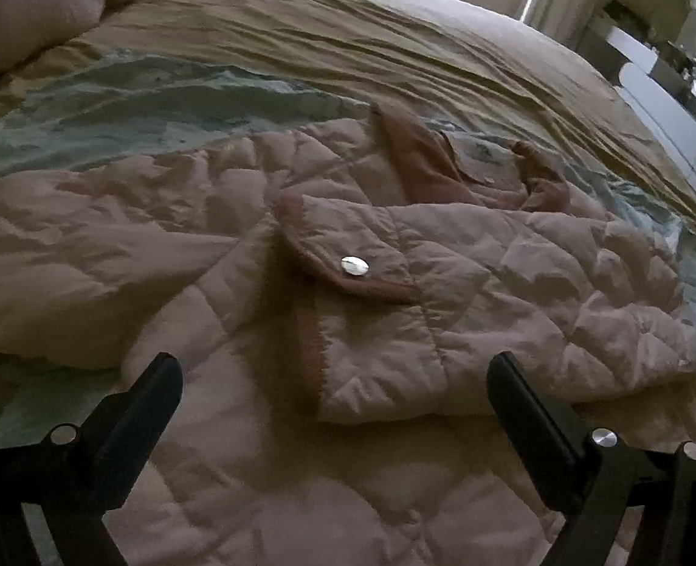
| the spot at <552, 221> camera distance | 0.286m. |
| Distance (the spot at <552, 221>, the spot at <648, 298>) | 0.154m. |
| nearer to lens (the spot at <370, 66> / the spot at <648, 298>) | The spot at <648, 298>. |
| the spot at <388, 153> depth | 0.308m. |
| depth to the spot at <489, 0> | 1.936m. |
